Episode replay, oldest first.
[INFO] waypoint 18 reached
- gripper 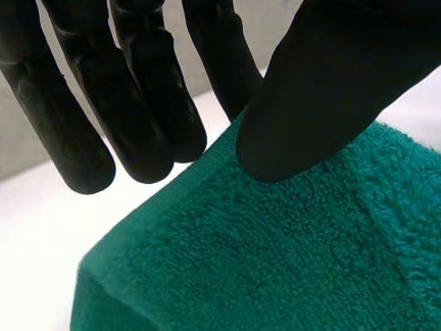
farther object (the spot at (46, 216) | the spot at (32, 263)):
spot at (46, 216)
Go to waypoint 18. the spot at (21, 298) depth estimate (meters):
0.315
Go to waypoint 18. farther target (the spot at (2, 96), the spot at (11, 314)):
spot at (2, 96)
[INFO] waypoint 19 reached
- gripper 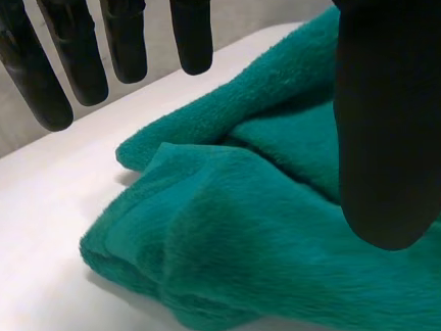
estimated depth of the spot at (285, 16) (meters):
1.039
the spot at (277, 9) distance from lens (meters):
1.018
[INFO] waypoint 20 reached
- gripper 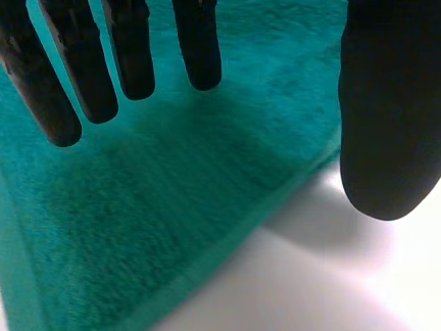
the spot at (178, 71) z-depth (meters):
0.201
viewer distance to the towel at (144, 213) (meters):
0.155
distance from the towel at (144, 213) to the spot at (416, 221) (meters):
0.096
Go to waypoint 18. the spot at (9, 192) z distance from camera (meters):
0.556
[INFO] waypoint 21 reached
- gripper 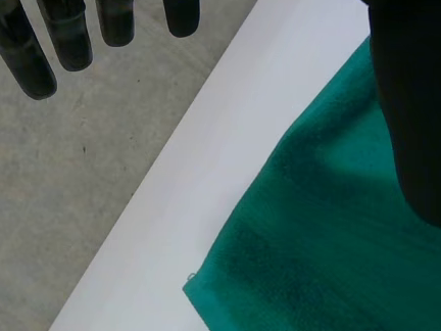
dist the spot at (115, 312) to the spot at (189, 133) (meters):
0.258
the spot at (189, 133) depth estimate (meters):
0.562
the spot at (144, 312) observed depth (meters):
0.362
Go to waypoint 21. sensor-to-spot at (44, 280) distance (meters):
0.578
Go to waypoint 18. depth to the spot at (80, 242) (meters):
0.378
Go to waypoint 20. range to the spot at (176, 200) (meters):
0.155
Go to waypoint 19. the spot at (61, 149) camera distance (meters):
0.592
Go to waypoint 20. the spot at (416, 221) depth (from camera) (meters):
0.134
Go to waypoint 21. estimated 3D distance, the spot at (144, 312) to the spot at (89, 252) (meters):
0.271
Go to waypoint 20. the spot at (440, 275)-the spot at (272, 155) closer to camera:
spot at (440, 275)
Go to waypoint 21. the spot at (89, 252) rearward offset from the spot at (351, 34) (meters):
0.241
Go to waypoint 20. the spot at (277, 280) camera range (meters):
0.129
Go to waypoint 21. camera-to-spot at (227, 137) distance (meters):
0.450
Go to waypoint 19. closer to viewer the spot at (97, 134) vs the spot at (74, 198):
spot at (74, 198)
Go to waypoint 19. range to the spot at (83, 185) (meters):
0.452
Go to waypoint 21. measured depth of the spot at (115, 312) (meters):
0.417
